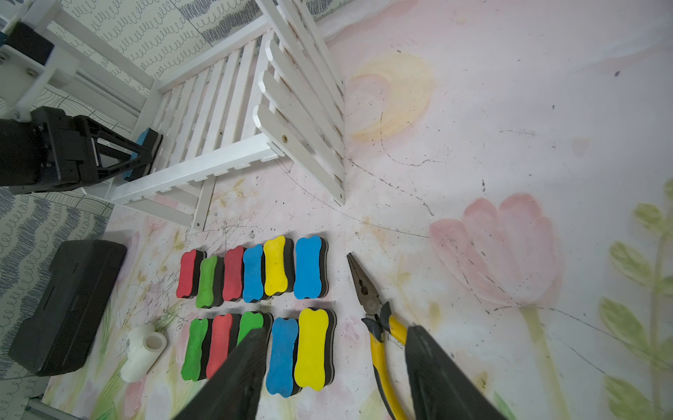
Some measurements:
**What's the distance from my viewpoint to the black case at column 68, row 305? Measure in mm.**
449 mm.

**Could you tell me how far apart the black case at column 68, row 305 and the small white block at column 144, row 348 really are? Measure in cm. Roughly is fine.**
roughly 24 cm

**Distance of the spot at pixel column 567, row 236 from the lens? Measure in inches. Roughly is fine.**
It's about 8 in away.

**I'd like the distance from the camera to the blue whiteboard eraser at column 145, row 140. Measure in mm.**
The camera is 313 mm from the blue whiteboard eraser at column 145, row 140.

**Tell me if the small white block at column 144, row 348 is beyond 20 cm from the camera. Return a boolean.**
true

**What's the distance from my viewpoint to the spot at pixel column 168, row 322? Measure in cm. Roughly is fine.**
I'd say 40 cm.

